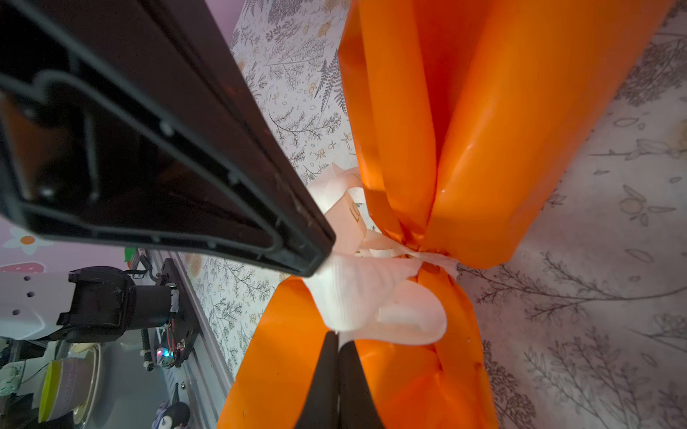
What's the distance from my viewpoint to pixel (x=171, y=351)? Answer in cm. roughly 36.4 centimeters
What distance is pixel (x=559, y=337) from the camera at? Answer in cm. roughly 13.0 centimeters
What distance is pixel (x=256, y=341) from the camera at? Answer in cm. roughly 12.4 centimeters
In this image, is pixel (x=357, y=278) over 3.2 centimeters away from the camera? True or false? true
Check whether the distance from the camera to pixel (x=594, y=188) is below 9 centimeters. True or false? false
